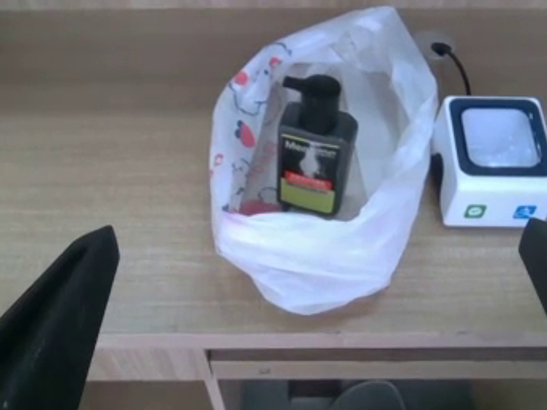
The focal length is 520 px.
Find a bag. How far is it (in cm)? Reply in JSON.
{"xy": [315, 261], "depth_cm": 38.2}
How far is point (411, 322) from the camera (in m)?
0.426
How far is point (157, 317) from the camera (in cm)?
42.5
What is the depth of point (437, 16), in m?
0.662
